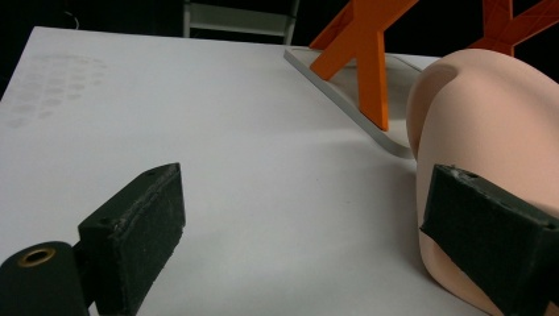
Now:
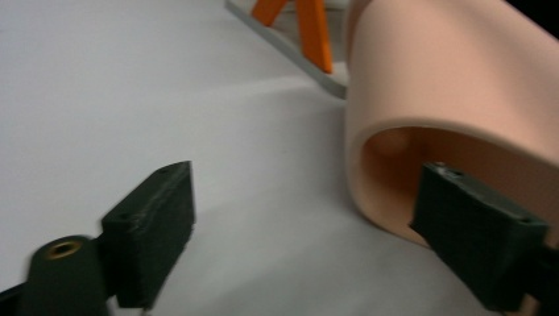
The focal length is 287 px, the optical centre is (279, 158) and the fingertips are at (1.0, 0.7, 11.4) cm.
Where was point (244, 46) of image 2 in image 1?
[303, 96]
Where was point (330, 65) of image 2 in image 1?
[386, 123]
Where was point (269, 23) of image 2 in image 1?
[328, 77]
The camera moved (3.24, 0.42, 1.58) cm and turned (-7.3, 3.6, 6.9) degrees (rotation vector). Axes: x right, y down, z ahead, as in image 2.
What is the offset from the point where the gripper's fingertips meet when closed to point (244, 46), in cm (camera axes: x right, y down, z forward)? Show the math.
Same point in image 1: (303, 96)
Lens distortion: small
Corrected for the turn = (303, 96) rotated by (7.3, -3.6, -6.9) degrees = (275, 55)
Disparity in x = 275 - 244 = 31 px
Pixels from centre = 275 - 279 = -4 px
Depth = (focal length * move right - pixels from centre * move ahead) / disparity = (287 * 3.24 - (-4) * 1.58) / 31 = (929.88 - (-6.32)) / 31 = 936.2 / 31 = 30.2 cm
Right of the camera = (x - centre x) * depth / focal length = (244 - 279) * 30.2 / 287 = -3.7 cm
Down from the camera = (y - centre y) * depth / focal length = (46 - 158) * 30.2 / 287 = -11.8 cm
From the fingertips = (right, down, depth) - fingertips = (-3.7, -11.8, 30.2) - (1.0, 0.7, 11.4) = (-4.7, -12.5, 18.8) cm
Would the fingertips close on that exact spot? no
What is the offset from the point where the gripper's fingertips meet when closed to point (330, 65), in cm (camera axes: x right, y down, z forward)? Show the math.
Same point in image 1: (386, 123)
Lens distortion: small
Corrected for the turn = (386, 123) rotated by (7.3, -3.6, -6.9) degrees = (361, 75)
Disparity in x = 361 - 330 = 31 px
Pixels from centre = 361 - 279 = 82 px
Depth = (focal length * move right - pixels from centre * move ahead) / disparity = (287 * 3.24 - 82 * 1.58) / 31 = (929.88 - 129.56) / 31 = 800.32 / 31 = 25.8 cm
Right of the camera = (x - centre x) * depth / focal length = (330 - 279) * 25.8 / 287 = 4.6 cm
Down from the camera = (y - centre y) * depth / focal length = (65 - 158) * 25.8 / 287 = -8.4 cm
From the fingertips = (right, down, depth) - fingertips = (4.6, -8.4, 25.8) - (1.0, 0.7, 11.4) = (3.6, -9.1, 14.4) cm
Would the fingertips close on that exact spot? no
